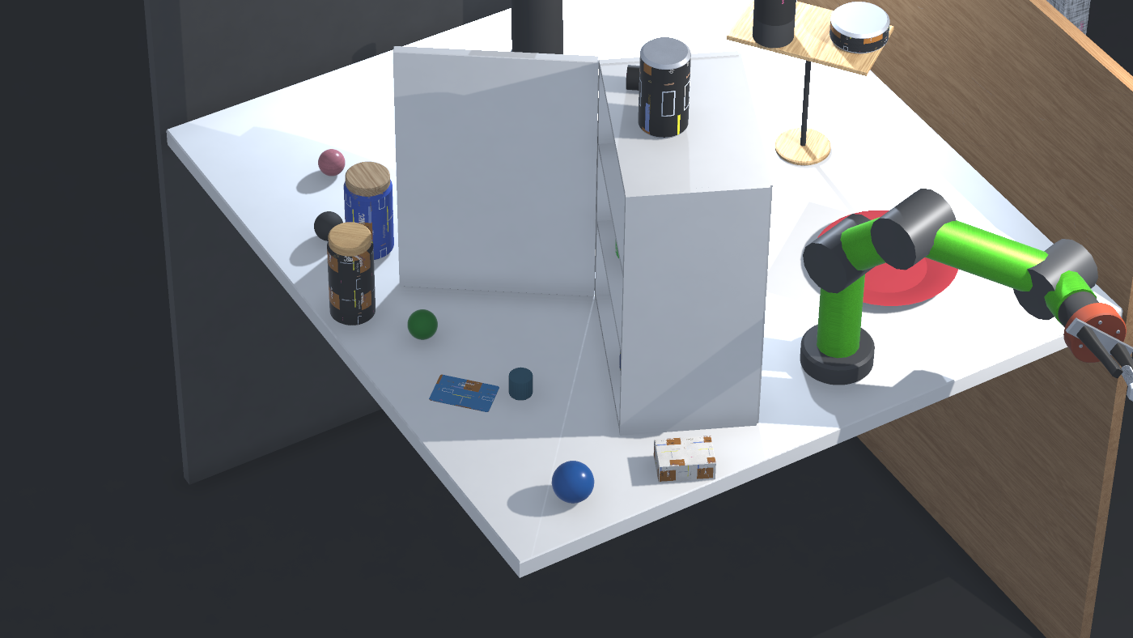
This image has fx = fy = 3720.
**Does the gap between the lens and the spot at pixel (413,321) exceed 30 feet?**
no

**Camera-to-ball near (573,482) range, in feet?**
16.2 feet

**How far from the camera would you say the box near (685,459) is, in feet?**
16.3 feet

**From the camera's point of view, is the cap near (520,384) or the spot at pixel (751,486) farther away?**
the spot at pixel (751,486)

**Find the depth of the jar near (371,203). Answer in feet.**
17.2 feet

